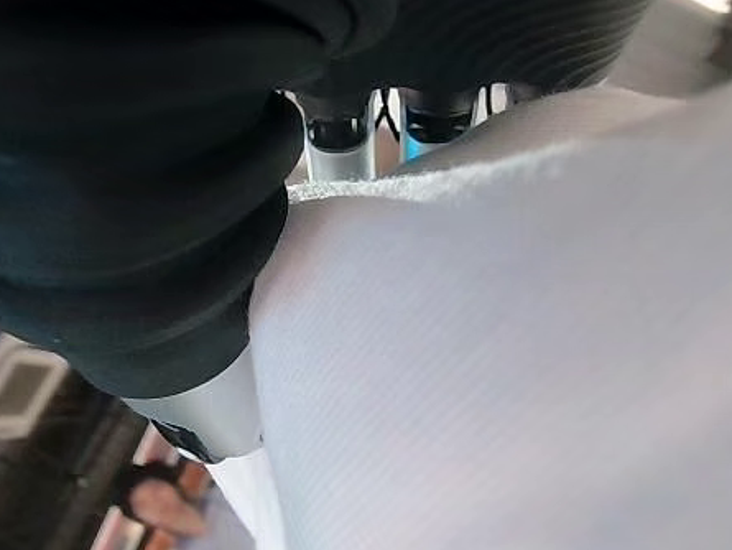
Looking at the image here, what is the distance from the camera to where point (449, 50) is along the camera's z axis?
8.5 cm

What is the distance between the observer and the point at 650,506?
6.2cm

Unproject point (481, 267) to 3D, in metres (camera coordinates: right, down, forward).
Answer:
(0.016, -0.001, 0.074)

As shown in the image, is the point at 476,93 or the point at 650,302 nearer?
the point at 650,302

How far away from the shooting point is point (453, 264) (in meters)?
0.07

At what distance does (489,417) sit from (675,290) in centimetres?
2.9

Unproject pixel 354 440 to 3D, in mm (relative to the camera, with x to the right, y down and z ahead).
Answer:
(-2, 24, 72)

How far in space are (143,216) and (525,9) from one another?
59 mm

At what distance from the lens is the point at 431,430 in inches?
2.71

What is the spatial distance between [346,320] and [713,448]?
0.166 ft

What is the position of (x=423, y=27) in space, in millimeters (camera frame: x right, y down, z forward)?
(8, -35, 79)

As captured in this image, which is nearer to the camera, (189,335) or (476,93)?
(189,335)

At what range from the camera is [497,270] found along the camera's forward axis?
0.07 metres

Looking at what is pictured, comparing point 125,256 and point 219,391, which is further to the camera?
point 219,391

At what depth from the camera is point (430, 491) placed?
0.219ft

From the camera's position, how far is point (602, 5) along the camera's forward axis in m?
0.08

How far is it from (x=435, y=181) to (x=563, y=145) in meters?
0.02

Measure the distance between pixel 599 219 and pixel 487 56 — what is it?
0.106ft

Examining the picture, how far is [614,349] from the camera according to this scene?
0.220ft

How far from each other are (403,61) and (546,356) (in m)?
0.05

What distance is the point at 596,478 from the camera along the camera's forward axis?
0.06m
